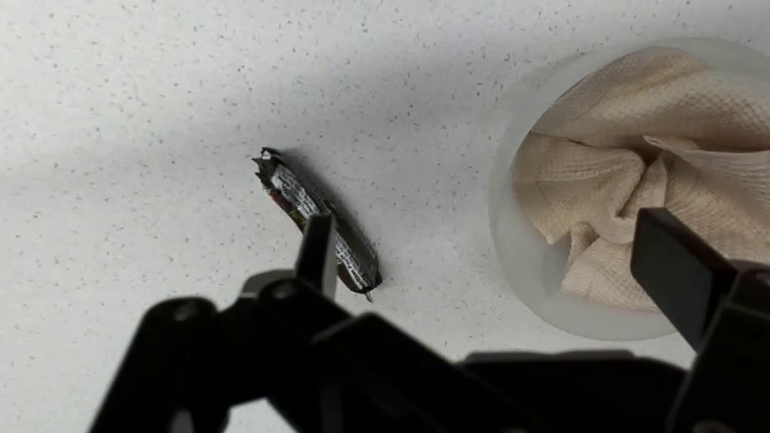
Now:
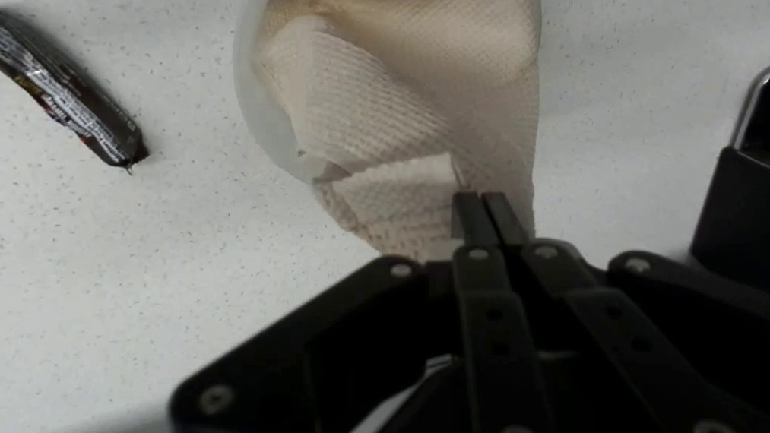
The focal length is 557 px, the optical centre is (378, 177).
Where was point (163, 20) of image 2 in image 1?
[411, 159]
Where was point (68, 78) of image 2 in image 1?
[330, 211]
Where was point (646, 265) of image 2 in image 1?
on the gripper
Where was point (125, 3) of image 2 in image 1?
[381, 144]
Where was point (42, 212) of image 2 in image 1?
hidden
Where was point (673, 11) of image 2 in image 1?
out of view
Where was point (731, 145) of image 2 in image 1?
out of view
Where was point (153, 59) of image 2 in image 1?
[397, 193]
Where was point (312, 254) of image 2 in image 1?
hidden
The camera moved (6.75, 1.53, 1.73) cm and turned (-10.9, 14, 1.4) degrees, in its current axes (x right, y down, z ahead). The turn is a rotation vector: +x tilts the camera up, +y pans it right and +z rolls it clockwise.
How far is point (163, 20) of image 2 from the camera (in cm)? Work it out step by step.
Same point in image 1: (411, 159)
Lens distortion: small
With the camera's turn undone = (411, 159) rotated by (10.9, -14, -1.4) degrees = (271, 50)
Shift in x = 271 - 163 = 108 px
Pixels from centre = 271 - 378 = -107 px
Depth = (focal length × move right - pixels from centre × move ahead) / shift = (557 × 6.75 - (-107) × 1.73) / 108 = (3759.75 - (-185.11)) / 108 = 3944.86 / 108 = 36.5 cm
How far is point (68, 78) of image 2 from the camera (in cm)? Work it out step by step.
Same point in image 1: (330, 211)
Lens distortion: small
With the camera's turn undone = (330, 211) rotated by (10.9, -14, -1.4) degrees = (185, 106)
Shift in x = 185 - 68 = 117 px
Pixels from centre = 185 - 378 = -193 px
Depth = (focal length × move right - pixels from centre × move ahead) / shift = (557 × 6.75 - (-193) × 1.73) / 117 = (3759.75 - (-333.89)) / 117 = 4093.64 / 117 = 35.0 cm
